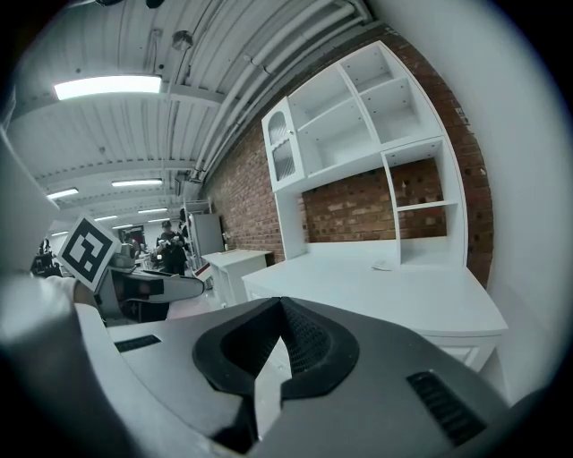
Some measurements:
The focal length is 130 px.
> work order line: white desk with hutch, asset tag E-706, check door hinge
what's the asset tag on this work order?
E-706
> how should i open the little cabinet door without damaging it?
pull its edge gently, don't force it
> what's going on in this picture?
it's a fisheye view from a gripper in a workshop-like room, with a white desk and hutch against a brick wall and more furniture and a person further back.
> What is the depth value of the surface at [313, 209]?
1.104 m
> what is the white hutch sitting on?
the white desk
